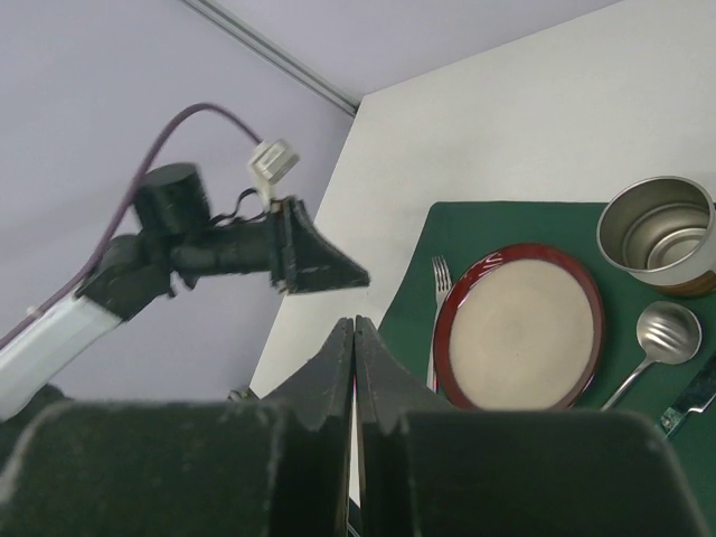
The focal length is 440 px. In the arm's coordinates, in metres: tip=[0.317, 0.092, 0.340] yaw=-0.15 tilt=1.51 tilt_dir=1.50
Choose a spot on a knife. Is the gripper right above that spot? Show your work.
Knife: at (697, 396)
Spot straight below the gripper: (688, 453)
Gap right in the picture ≈ 0.021 m
Gap up in the picture ≈ 0.038 m
Picture right, in the arm's axes = (cos(yaw), sin(yaw)) = (cos(-0.15), sin(-0.15)) = (0.989, -0.149)
Picture up, in the arm's axes = (-sin(yaw), cos(yaw)) = (0.149, 0.989)
Move = gap right · picture right + gap up · picture up = 0.021 · (0.989, -0.149) + 0.038 · (0.149, 0.989) = (0.026, 0.034) m
Target = tip + move = (0.317, 0.092) + (0.026, 0.034) = (0.343, 0.126) m
Distance to move = √(0.026² + 0.034²) = 0.043 m
Lined up (within 0.02 m)? 0.043 ≥ 0.02, so no
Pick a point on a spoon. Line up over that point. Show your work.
Spoon: at (667, 327)
Spot straight below the gripper: (688, 453)
Gap right in the picture ≈ 0.025 m, after correcting for the viewing angle (in raw pixels, the point is left of the landing spot)
Gap up in the picture ≈ 0.088 m
Picture right, in the arm's axes = (cos(yaw), sin(yaw)) = (cos(-0.15), sin(-0.15)) = (0.989, -0.149)
Picture up, in the arm's axes = (-sin(yaw), cos(yaw)) = (0.149, 0.989)
Move = gap right · picture right + gap up · picture up = 0.025 · (0.989, -0.149) + 0.088 · (0.149, 0.989) = (0.038, 0.083) m
Target = tip + move = (0.317, 0.092) + (0.038, 0.083) = (0.355, 0.175) m
Distance to move = √(0.038² + 0.083²) = 0.091 m
Lined up before moving (within 0.02 m)? 0.091 ≥ 0.02, so no
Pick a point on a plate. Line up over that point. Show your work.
Plate: at (520, 319)
Spot straight below the gripper: (688, 453)
Gap right in the picture ≈ -0.100 m
Gap up in the picture ≈ 0.150 m
Picture right, in the arm's axes = (cos(yaw), sin(yaw)) = (cos(-0.15), sin(-0.15)) = (0.989, -0.149)
Picture up, in the arm's axes = (-sin(yaw), cos(yaw)) = (0.149, 0.989)
Move = gap right · picture right + gap up · picture up = -0.100 · (0.989, -0.149) + 0.150 · (0.149, 0.989) = (-0.077, 0.163) m
Target = tip + move = (0.317, 0.092) + (-0.077, 0.163) = (0.240, 0.255) m
Distance to move = √((-0.077)² + 0.163²) = 0.180 m
Lined up before moving (within 0.02 m)? 0.180 ≥ 0.02, so no
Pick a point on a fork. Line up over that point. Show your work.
Fork: at (443, 282)
Spot straight below the gripper: (688, 453)
Gap right in the picture ≈ -0.198 m
Gap up in the picture ≈ 0.245 m
Picture right, in the arm's axes = (cos(yaw), sin(yaw)) = (cos(-0.15), sin(-0.15)) = (0.989, -0.149)
Picture up, in the arm's axes = (-sin(yaw), cos(yaw)) = (0.149, 0.989)
Move = gap right · picture right + gap up · picture up = -0.198 · (0.989, -0.149) + 0.245 · (0.149, 0.989) = (-0.159, 0.272) m
Target = tip + move = (0.317, 0.092) + (-0.159, 0.272) = (0.158, 0.364) m
Distance to move = √((-0.159)² + 0.272²) = 0.315 m
Lined up before moving (within 0.02 m)? 0.315 ≥ 0.02, so no
